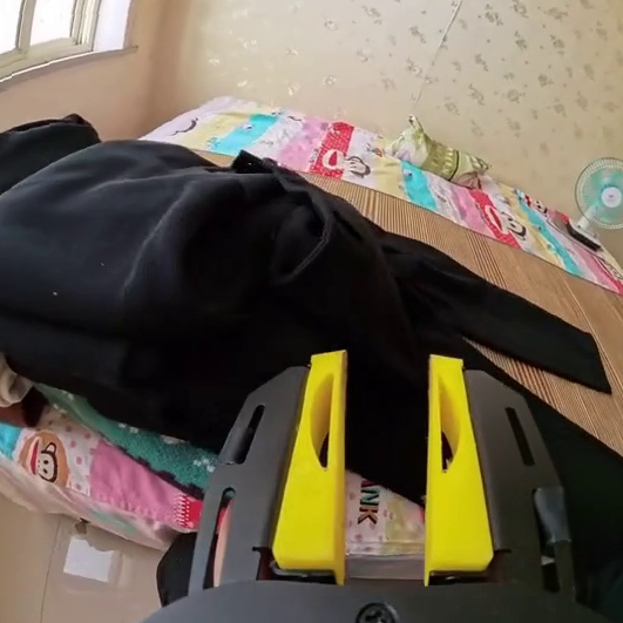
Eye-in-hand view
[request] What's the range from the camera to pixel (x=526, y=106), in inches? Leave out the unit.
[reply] 56.5
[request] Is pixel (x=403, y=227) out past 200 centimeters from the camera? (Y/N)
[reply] N
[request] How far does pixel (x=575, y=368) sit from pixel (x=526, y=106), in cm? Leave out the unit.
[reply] 162.9
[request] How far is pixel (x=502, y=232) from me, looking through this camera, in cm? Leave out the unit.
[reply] 123.9
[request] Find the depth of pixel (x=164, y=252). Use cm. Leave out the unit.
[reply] 20.0
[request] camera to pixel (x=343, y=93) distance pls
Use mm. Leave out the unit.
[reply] 1652
